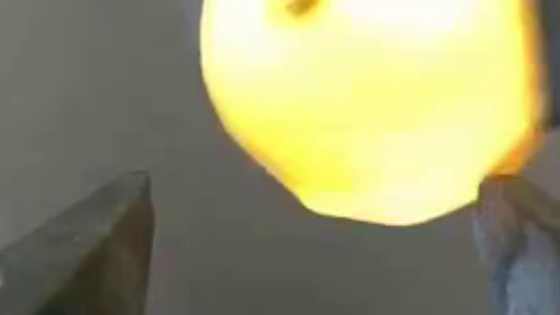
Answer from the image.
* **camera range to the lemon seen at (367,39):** 0.096 m
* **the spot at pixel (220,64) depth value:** 0.109 m
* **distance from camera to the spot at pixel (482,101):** 0.099 m
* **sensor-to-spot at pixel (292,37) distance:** 0.099 m
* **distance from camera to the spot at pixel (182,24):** 0.308 m
